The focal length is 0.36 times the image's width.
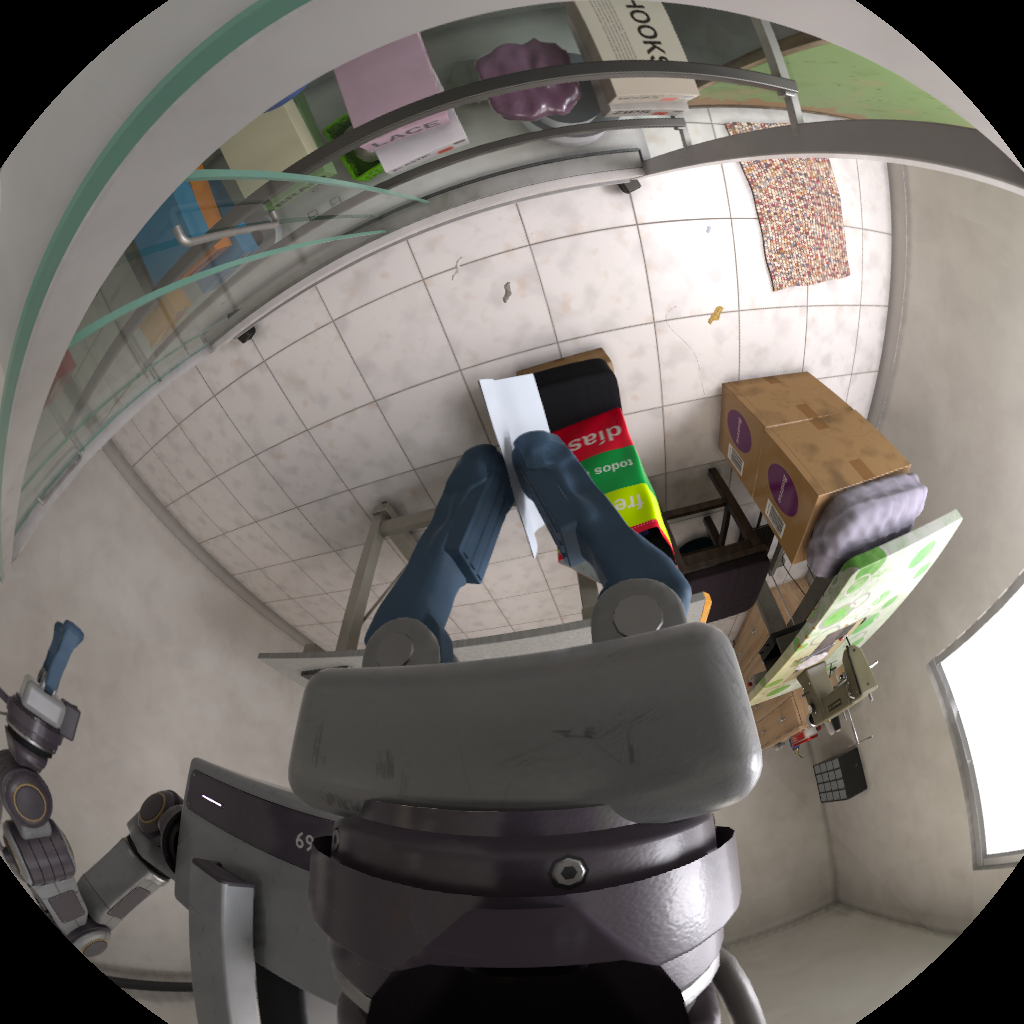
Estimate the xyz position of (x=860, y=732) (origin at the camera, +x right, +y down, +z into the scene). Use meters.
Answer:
(2.052, 1.298, 1.207)

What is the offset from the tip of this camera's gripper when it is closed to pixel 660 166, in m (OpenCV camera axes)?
(0.271, -0.616, 0.308)

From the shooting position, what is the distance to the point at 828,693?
0.96m

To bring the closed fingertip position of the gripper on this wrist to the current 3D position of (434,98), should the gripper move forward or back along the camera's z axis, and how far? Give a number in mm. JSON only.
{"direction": "forward", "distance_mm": 32}

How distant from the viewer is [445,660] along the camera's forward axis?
76 mm

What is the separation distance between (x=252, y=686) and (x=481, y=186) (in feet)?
8.36

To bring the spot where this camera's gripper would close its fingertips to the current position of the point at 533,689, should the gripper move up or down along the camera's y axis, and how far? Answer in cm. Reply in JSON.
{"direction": "down", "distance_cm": 3.9}

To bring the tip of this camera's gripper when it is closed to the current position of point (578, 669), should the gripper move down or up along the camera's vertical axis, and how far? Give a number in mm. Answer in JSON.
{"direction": "down", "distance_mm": 37}

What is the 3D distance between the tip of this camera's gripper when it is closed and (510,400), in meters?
0.02

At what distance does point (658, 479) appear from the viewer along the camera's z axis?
4.481ft

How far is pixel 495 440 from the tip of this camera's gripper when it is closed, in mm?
1138

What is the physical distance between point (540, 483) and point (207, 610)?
2.32 metres

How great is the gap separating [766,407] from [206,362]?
187.1 cm

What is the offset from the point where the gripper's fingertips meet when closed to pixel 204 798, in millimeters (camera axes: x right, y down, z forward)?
(-334, 327, 93)

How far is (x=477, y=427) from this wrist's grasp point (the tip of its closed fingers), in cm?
111.3

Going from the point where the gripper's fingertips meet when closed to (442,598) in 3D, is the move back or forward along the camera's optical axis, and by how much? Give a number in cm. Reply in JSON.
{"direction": "back", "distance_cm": 3.2}

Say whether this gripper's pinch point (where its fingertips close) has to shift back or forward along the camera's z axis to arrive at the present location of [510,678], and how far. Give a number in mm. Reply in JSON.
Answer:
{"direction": "back", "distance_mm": 75}

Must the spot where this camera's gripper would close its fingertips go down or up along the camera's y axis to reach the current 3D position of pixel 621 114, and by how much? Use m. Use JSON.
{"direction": "up", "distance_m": 0.544}

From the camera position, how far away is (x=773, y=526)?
93.7 centimetres

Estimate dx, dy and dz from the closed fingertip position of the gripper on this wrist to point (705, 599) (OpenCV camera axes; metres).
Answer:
(0.346, 0.173, 0.469)
